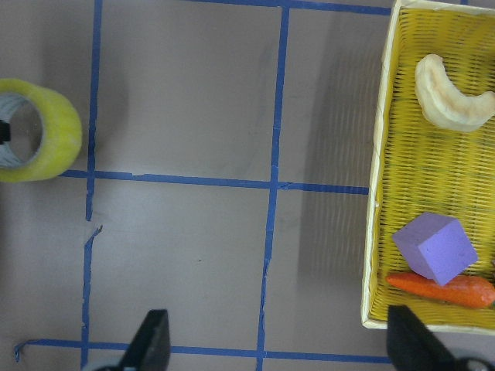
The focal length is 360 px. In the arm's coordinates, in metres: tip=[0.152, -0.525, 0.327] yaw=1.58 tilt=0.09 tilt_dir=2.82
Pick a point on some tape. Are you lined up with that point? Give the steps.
Tape: at (59, 148)
Spot straight below the gripper: (253, 226)
Error right in the image: about -0.212 m
Error up in the image: about 0.100 m
Image right, in the arm's axes = (cos(yaw), sin(yaw)) = (cos(1.58), sin(1.58)) = (-0.009, 1.000)
Image up, in the arm's axes = (-sin(yaw), cos(yaw)) = (-1.000, -0.009)
Move = error right * image right + error up * image up = -0.212 * (-0.009, 1.000) + 0.100 * (-1.000, -0.009) = (-0.098, -0.213) m
New position = tip + move = (0.152, -0.525) + (-0.098, -0.213) = (0.054, -0.738) m
Distance to move = sqrt((-0.098)^2 + (-0.213)^2) = 0.234 m
Lined up (within 0.02 m)? 0.234 >= 0.02, so no
